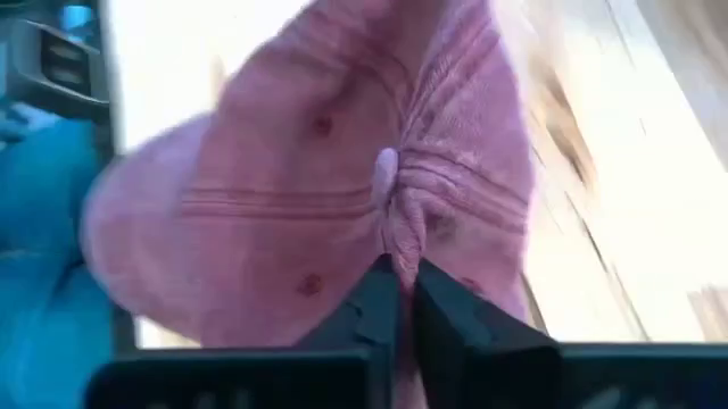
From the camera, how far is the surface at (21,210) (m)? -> 0.518 m
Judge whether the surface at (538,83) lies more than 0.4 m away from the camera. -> No
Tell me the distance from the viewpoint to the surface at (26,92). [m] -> 0.220 m
